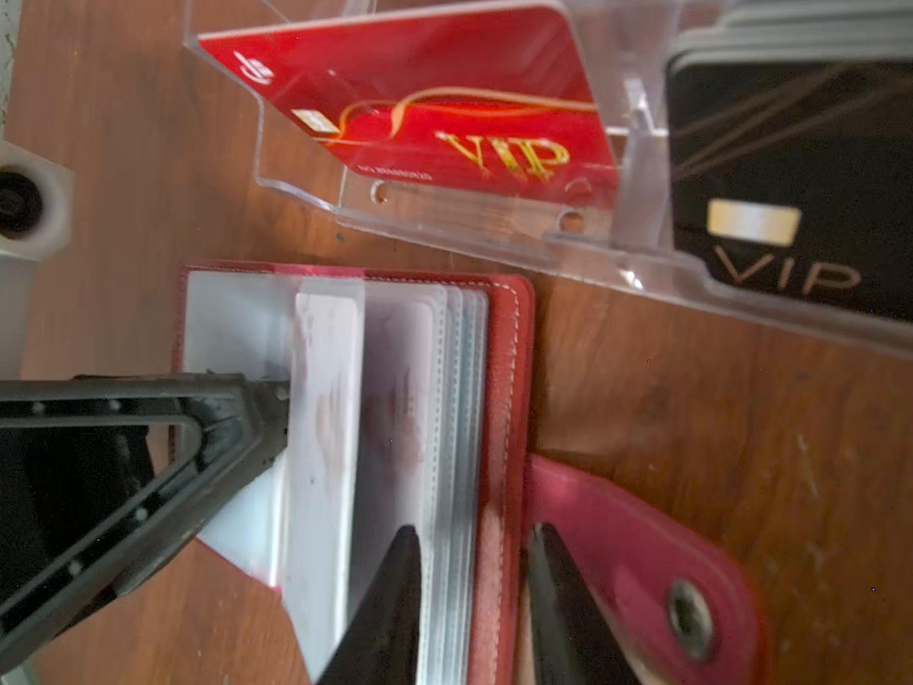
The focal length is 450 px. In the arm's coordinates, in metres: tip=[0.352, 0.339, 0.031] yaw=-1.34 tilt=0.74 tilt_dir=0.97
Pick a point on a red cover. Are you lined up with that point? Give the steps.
Red cover: pixel (511, 298)
Where the gripper would land, going straight down: (500, 525)
Gap right in the picture ≈ 0.002 m
Gap up in the picture ≈ 0.050 m
Picture right, in the arm's axes = (cos(yaw), sin(yaw)) = (cos(-1.34), sin(-1.34)) = (0.229, -0.973)
Picture up, in the arm's axes = (-sin(yaw), cos(yaw)) = (0.973, 0.229)
Move = gap right × picture right + gap up × picture up = 0.002 × (0.229, -0.973) + 0.050 × (0.973, 0.229) = (0.049, 0.010) m
Goal = tip + move = (0.352, 0.339) + (0.049, 0.010) = (0.401, 0.349) m
Distance to move = √(0.049² + 0.010²) = 0.050 m
Lined up (within 0.02 m)? 0.050 ≥ 0.02, so no
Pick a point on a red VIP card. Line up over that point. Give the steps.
Red VIP card: pixel (449, 97)
Where the gripper would land, going straight down: (500, 525)
Gap right in the picture ≈ 0.006 m, after correcting for the viewing angle (in raw pixels, the point is left of the landing spot)
Gap up in the picture ≈ 0.083 m
Picture right, in the arm's axes = (cos(yaw), sin(yaw)) = (cos(-1.34), sin(-1.34)) = (0.229, -0.973)
Picture up, in the arm's axes = (-sin(yaw), cos(yaw)) = (0.973, 0.229)
Move = gap right × picture right + gap up × picture up = 0.006 × (0.229, -0.973) + 0.083 × (0.973, 0.229) = (0.082, 0.013) m
Goal = tip + move = (0.352, 0.339) + (0.082, 0.013) = (0.434, 0.352) m
Distance to move = √(0.082² + 0.013²) = 0.083 m
Already lined up (within 0.02 m)? 0.083 ≥ 0.02, so no
